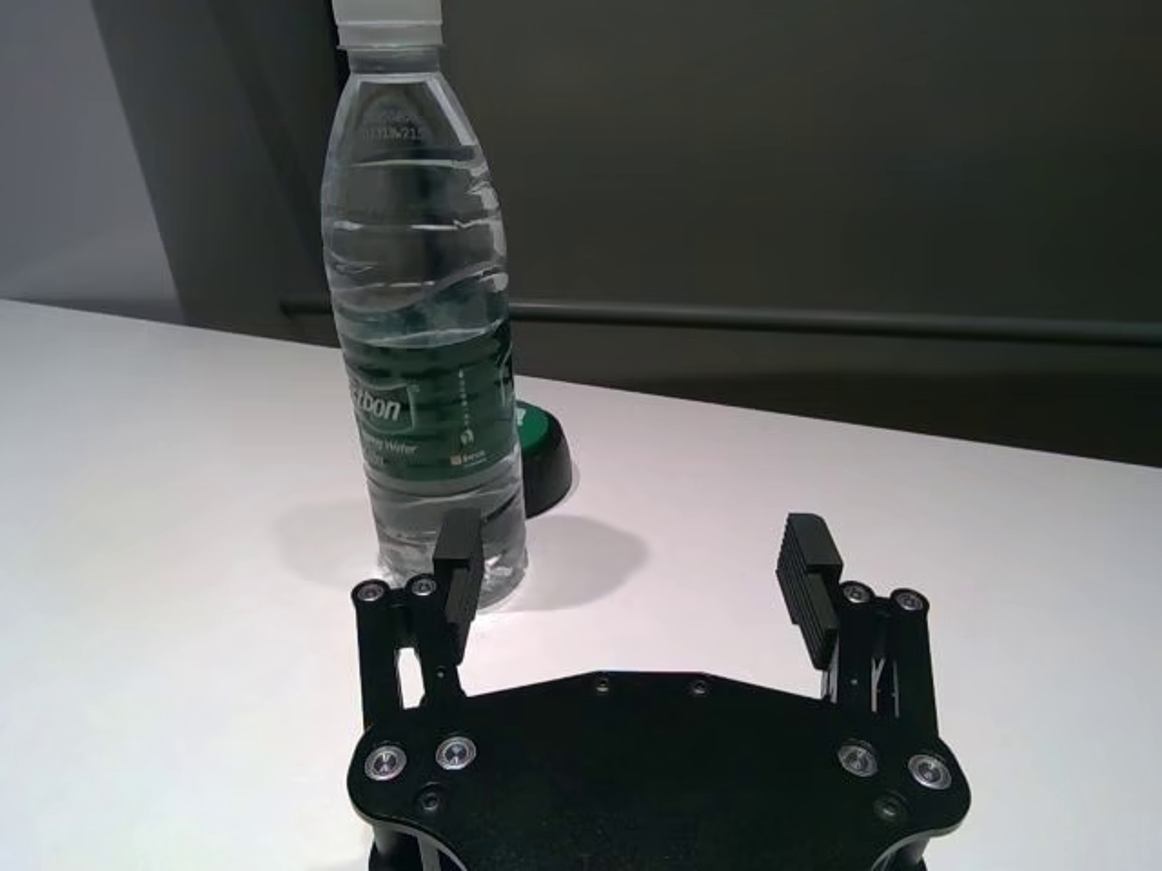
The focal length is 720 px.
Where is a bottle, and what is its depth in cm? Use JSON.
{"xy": [413, 231], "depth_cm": 22.6}
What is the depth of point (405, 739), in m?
0.104
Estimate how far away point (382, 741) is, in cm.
10.4
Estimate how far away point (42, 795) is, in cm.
22.5
